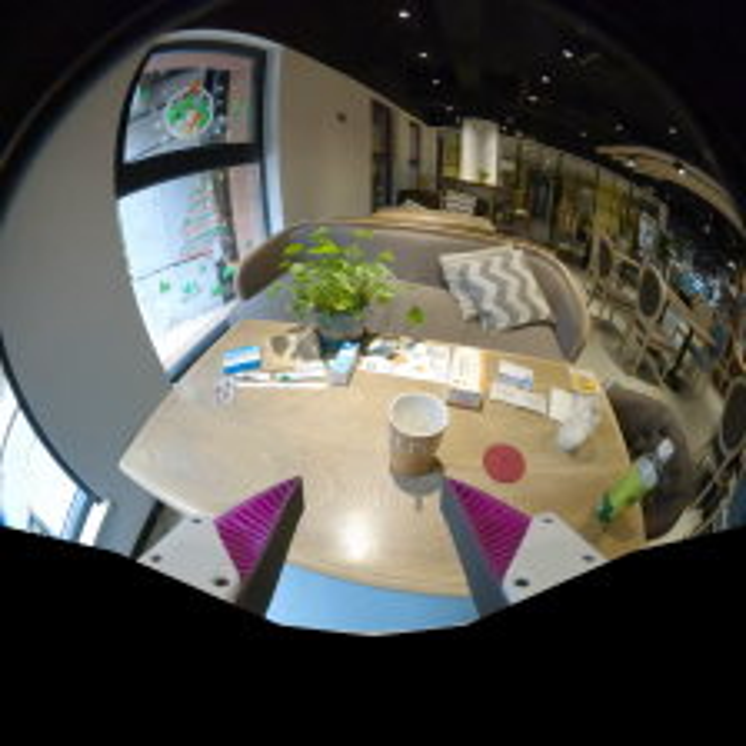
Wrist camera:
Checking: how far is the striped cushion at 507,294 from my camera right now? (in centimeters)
126.2 cm, roughly.
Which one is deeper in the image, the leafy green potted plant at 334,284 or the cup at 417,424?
Looks like the leafy green potted plant.
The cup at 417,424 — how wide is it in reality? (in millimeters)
72 mm
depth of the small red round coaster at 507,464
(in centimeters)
It's about 49.4 cm away.
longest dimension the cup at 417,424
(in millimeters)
It comes to about 134 mm.
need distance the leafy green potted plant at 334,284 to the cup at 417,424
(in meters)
roughly 0.376 m
